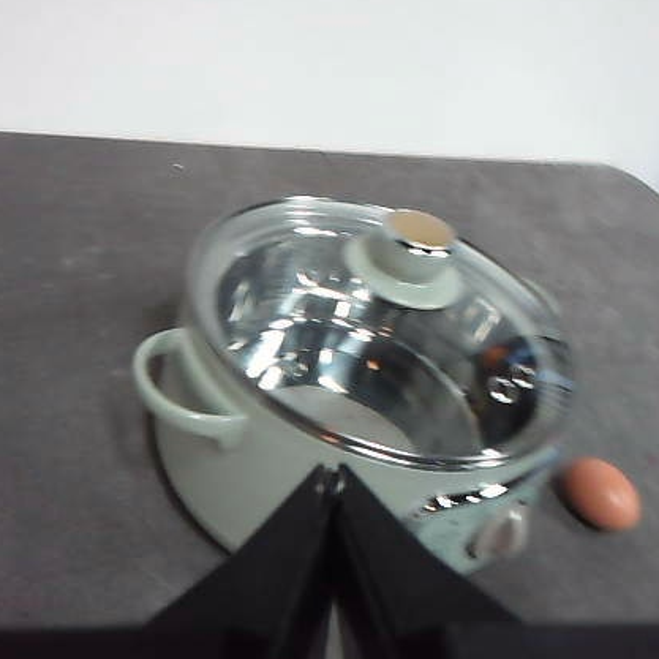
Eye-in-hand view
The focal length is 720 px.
To get my fingers lined up with the pot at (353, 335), which way and how far do I move sideways in mm?
16 millimeters to the right
How far are the tips of the gripper jaws from the handle at (226, 429) in mm?
224 millimeters
Could you estimate how far the pot is from the camera in mm?
518 millimeters
To grab the lid, do I steer left or right?
right
How far apart sideways are the gripper tips and the egg at (598, 492), and in what direction in mm?
193 millimeters to the right
How much more forward travel do the fingers need to be level with the lid in mm?
366 millimeters
